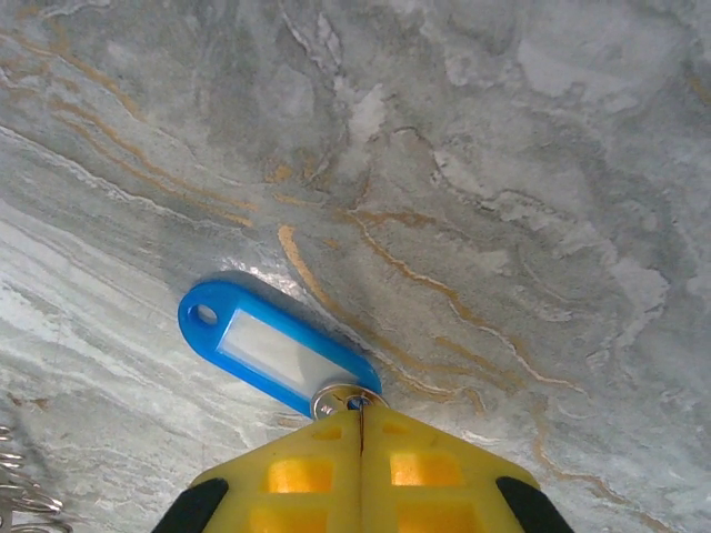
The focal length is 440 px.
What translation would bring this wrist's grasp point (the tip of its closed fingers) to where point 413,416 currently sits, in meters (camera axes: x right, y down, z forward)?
(0.012, -0.001, 0.007)

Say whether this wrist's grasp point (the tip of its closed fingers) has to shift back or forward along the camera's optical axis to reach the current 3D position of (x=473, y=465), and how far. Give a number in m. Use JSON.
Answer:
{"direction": "back", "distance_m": 0.027}

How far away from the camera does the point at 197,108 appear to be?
0.079m

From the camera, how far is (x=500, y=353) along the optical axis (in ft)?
0.299

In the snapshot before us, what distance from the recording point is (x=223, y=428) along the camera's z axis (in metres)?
0.110

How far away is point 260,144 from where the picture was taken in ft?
0.263

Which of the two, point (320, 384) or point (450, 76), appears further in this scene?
point (320, 384)

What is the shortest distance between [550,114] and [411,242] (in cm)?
3.2

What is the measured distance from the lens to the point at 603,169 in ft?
0.244

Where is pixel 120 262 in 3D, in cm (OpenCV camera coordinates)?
(-5.2, -0.1, 9.4)

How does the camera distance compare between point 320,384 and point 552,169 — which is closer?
point 552,169

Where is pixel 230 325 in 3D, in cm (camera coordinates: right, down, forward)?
(-2.8, 1.3, 9.5)

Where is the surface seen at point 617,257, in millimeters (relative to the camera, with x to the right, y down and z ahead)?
(48, -2, 80)

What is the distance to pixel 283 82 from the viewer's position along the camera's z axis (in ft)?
0.248

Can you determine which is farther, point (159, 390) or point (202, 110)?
point (159, 390)

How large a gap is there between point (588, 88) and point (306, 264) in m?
0.059

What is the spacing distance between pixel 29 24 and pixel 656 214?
4.60 inches

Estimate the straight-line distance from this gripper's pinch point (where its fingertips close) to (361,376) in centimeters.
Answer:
1.1

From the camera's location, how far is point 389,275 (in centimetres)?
8.7

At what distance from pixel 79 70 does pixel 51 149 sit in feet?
0.057

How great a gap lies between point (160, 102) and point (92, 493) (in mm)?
116

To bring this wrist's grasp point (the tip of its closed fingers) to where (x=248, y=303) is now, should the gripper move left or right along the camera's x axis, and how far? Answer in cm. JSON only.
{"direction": "left", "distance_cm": 2.4}

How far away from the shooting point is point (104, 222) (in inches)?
3.58

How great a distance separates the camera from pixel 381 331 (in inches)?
3.65

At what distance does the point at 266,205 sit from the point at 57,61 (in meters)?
0.046
